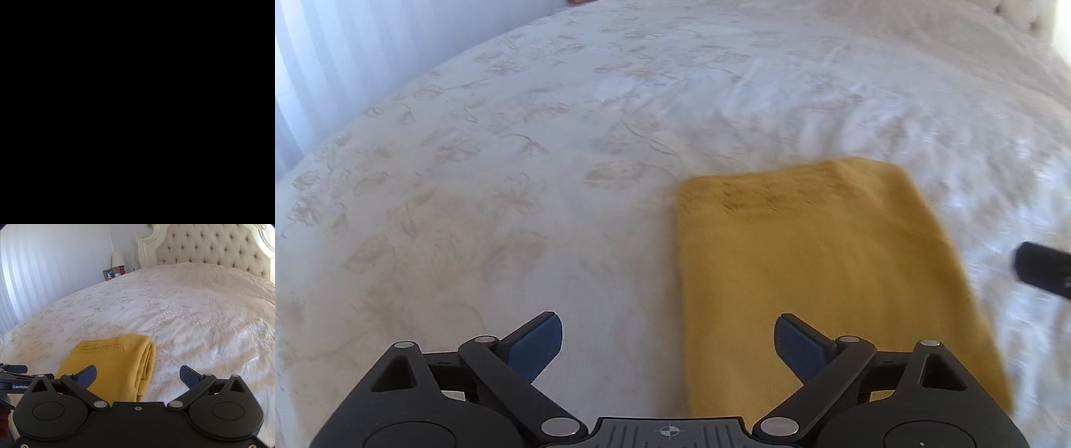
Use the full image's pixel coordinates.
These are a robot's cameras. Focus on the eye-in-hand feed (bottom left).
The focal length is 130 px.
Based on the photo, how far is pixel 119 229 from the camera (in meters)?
1.358

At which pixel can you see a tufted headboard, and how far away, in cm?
[214, 246], 81.8 cm

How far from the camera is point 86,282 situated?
1.521 meters

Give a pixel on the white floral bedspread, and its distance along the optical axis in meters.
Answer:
(189, 313), 0.441 meters

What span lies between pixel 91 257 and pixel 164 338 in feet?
5.648

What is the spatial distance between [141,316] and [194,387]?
0.404m

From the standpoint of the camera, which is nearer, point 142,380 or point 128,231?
point 142,380

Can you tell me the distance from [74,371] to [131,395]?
13.9 cm

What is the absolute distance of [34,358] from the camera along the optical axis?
322 millimetres

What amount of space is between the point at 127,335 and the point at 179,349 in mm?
137

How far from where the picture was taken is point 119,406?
55mm

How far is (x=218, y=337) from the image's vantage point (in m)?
0.307

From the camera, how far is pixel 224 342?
0.925 feet

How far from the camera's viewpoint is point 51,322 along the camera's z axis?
0.554m

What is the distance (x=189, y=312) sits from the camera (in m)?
0.449

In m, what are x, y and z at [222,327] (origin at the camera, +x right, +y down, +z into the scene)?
(0.257, -0.028, 0.335)

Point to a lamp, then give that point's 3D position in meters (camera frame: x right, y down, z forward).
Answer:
(118, 260), at (-0.300, -1.056, 1.522)

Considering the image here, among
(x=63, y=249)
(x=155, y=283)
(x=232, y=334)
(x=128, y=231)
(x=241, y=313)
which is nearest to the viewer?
(x=232, y=334)

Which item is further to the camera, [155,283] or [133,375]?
[155,283]

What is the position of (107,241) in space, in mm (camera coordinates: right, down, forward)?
(-497, -1445, 1497)
